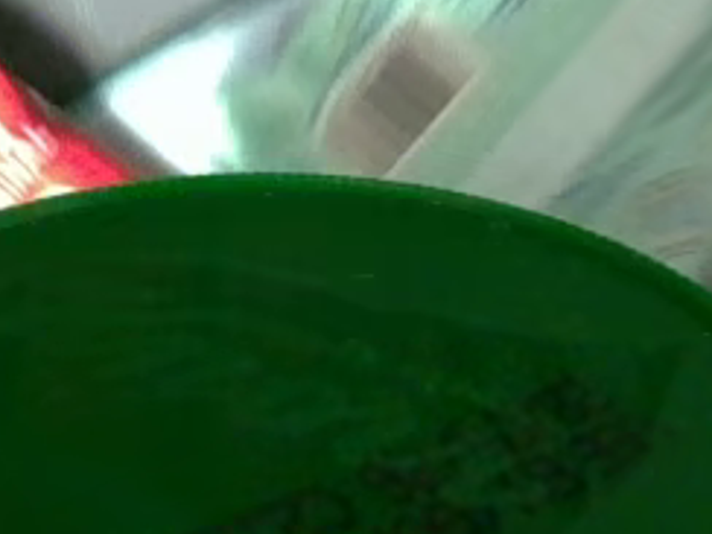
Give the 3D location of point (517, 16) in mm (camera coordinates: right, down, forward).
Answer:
(25, -40, 157)

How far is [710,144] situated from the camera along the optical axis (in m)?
0.16

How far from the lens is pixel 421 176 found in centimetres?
15.8

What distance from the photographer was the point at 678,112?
6.31 inches

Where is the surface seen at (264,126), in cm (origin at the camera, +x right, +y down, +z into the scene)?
(-1.6, -2.4, 16.3)

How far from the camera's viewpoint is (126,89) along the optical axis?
168mm

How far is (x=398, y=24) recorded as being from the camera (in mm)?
156

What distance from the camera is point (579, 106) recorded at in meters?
0.16

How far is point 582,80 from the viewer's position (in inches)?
6.23

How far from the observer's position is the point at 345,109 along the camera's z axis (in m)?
0.16

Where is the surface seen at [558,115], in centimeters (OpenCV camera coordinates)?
(3.2, -2.4, 15.8)

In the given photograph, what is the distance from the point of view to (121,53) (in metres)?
0.17
